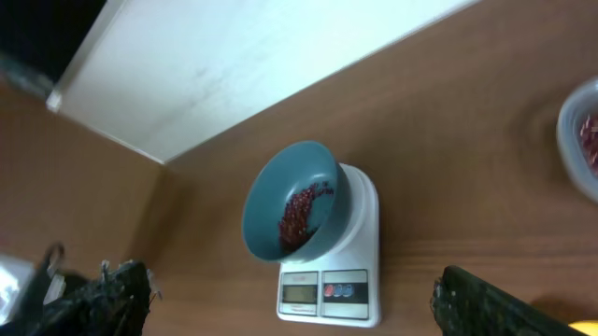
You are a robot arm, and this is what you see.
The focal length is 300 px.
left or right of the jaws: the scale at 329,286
Right.
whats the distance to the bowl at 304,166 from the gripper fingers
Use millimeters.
367 millimeters.
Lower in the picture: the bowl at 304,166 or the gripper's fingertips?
The gripper's fingertips.
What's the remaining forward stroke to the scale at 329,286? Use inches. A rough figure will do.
9 inches.
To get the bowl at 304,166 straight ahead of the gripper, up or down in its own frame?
Down.
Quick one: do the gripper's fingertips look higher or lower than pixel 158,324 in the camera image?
Higher.
